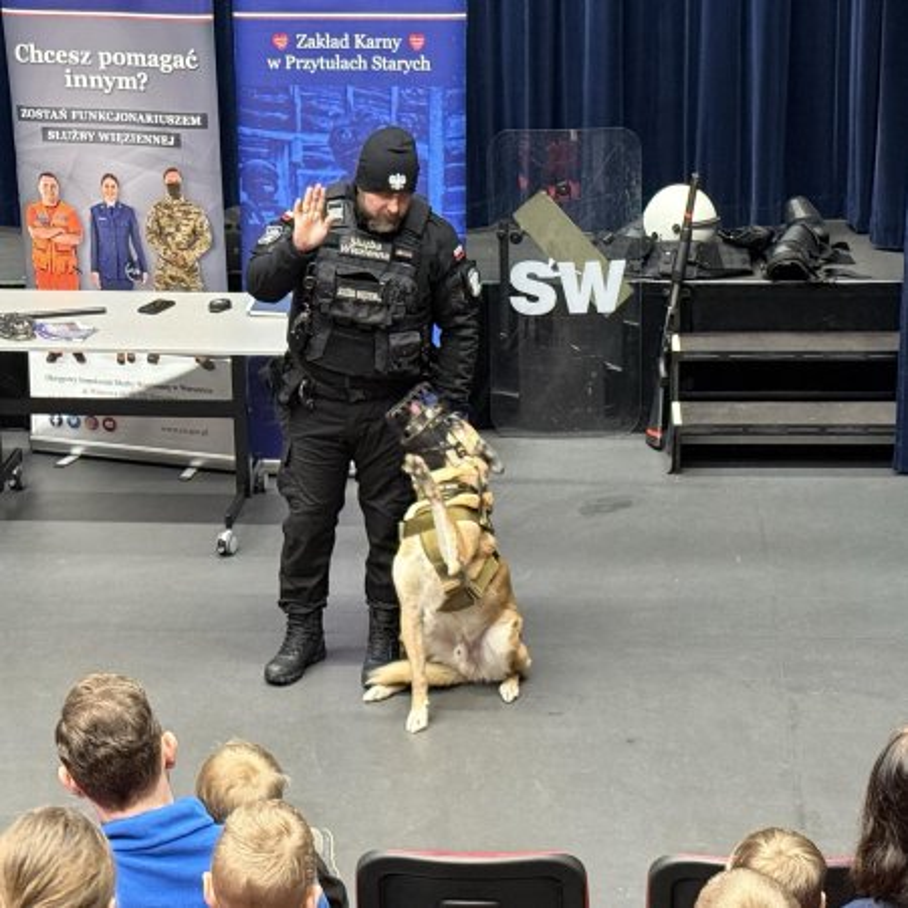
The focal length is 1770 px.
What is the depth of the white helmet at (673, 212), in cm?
876.6
